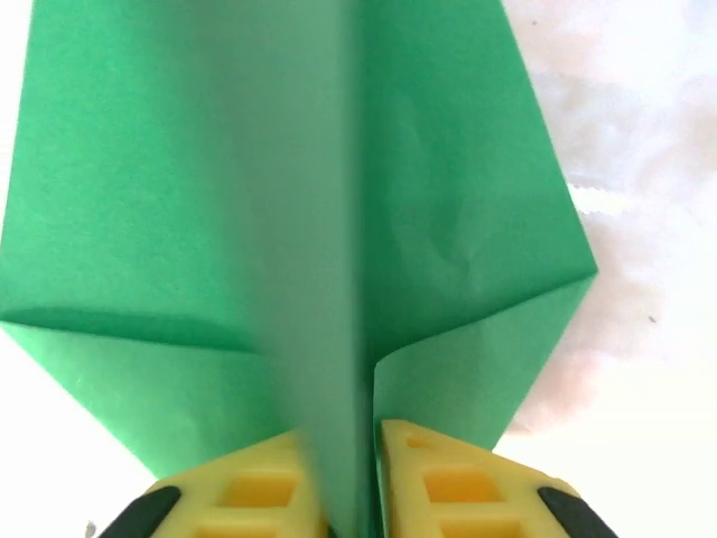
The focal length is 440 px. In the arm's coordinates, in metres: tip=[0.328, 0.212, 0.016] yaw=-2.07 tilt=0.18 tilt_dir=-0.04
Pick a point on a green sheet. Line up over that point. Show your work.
Green sheet: pixel (364, 140)
Going straight down, the gripper lands at: (361, 440)
Gap right in the image: about 0.000 m
Gap up in the image: about 0.060 m
Image right, in the arm's axes = (cos(yaw), sin(yaw)) = (cos(-2.07), sin(-2.07)) = (-0.479, -0.878)
Image up, in the arm's axes = (-sin(yaw), cos(yaw)) = (0.878, -0.479)
Move = gap right * image right + gap up * image up = 0.000 * (-0.479, -0.878) + 0.060 * (0.878, -0.479) = (0.053, -0.029) m
New position = tip + move = (0.328, 0.212) + (0.053, -0.029) = (0.381, 0.183) m
Distance to move = sqrt(0.053^2 + (-0.029)^2) = 0.060 m
Lined up before the move (within 0.02 m)? 0.060 >= 0.02, so no
